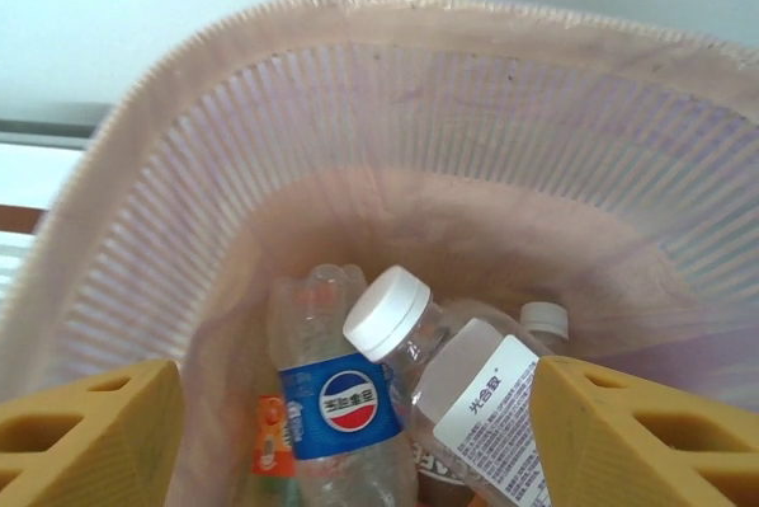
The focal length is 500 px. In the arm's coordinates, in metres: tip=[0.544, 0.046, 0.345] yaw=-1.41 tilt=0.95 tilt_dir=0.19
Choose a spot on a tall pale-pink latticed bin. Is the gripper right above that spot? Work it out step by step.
Tall pale-pink latticed bin: at (521, 154)
Going straight down, the gripper lands at: (370, 433)
Error right in the image ≈ 0.072 m
Error up in the image ≈ 0.113 m
Image right, in the arm's axes = (cos(yaw), sin(yaw)) = (cos(-1.41), sin(-1.41)) = (0.160, -0.987)
Image up, in the arm's axes = (-sin(yaw), cos(yaw)) = (0.987, 0.160)
Move = error right * image right + error up * image up = 0.072 * (0.160, -0.987) + 0.113 * (0.987, 0.160) = (0.123, -0.053) m
Target = tip + move = (0.544, 0.046) + (0.123, -0.053) = (0.667, -0.007) m
Length of the move = sqrt(0.123^2 + (-0.053)^2) = 0.134 m
Lined up (within 0.02 m)? 0.134 >= 0.02, so no
